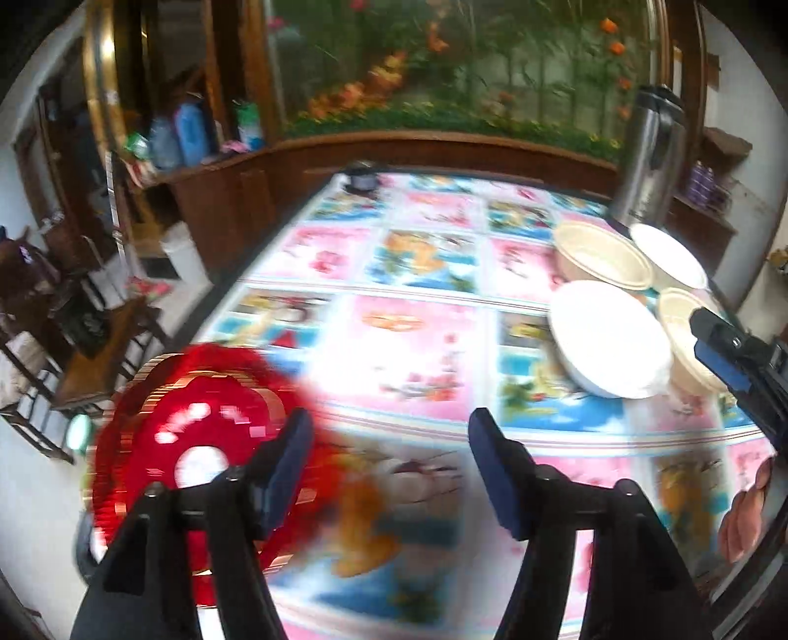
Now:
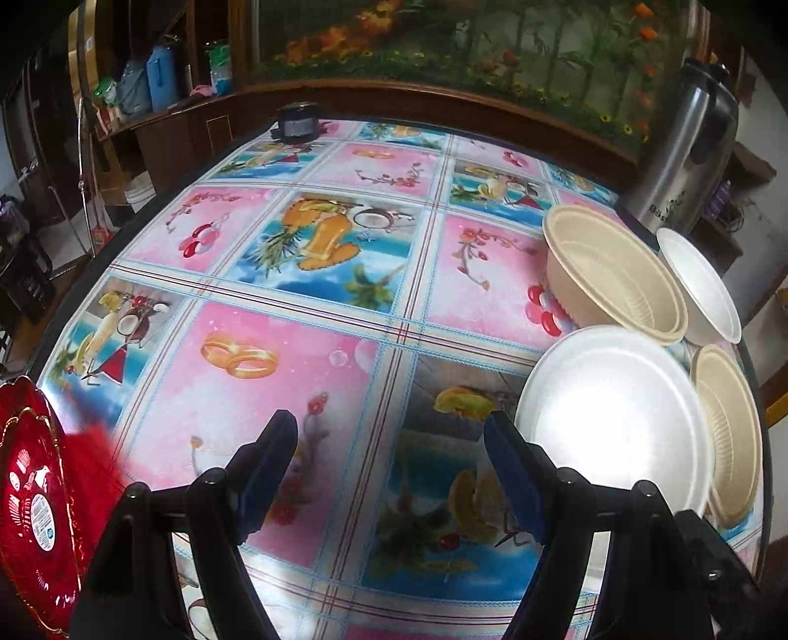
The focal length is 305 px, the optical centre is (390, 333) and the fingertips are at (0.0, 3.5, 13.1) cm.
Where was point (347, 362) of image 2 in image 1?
[461, 317]
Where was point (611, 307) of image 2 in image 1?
[602, 275]
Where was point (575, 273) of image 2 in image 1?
[577, 261]
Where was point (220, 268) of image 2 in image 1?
[355, 276]
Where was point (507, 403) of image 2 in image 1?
[549, 330]
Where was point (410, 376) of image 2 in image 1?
[497, 321]
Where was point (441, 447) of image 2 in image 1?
[522, 352]
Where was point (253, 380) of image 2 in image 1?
[409, 332]
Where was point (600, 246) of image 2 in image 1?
[592, 245]
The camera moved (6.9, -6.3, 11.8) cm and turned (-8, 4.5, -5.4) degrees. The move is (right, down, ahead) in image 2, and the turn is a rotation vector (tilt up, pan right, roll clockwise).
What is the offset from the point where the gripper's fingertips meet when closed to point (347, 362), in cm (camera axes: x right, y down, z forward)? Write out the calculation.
Same point in image 1: (461, 317)
Lens distortion: small
Corrected for the turn = (461, 317) rotated by (8, -4.5, 5.4) degrees = (440, 280)
Parallax in x = 440 − 347 = 93 px
Pixels from centre = 440 − 390 = 50 px
Depth = (focal length × move right − pixels from centre × move ahead) ÷ parallax = (305 × 6.9 − 50 × 11.8) ÷ 93 = (2104.5 − 590) ÷ 93 = 1514.5 ÷ 93 = 16.3 cm
Right of the camera = (x − centre x) × depth ÷ focal length = (347 − 390) × 16.3 ÷ 305 = -2.3 cm
Down from the camera = (y − centre y) × depth ÷ focal length = (362 − 333) × 16.3 ÷ 305 = 1.5 cm
From the fingertips = (right, down, depth) − fingertips = (-2.3, 1.5, 16.3) − (0.0, 3.5, 13.1) = (-2.3, -2.0, 3.2) cm
Between the fingers? no
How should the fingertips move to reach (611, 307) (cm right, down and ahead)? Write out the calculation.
Same point in image 1: (602, 275)
Lens distortion: too large to triangulate
Depth by eye ≈ 13.7 cm
Right of the camera ≈ 12.4 cm
Down from the camera ≈ -1.4 cm
From the fingertips = (right, down, depth) − fingertips = (12.4, -1.4, 13.7) − (0.0, 3.5, 13.1) = (12.4, -4.9, 0.6) cm
Between the fingers? no
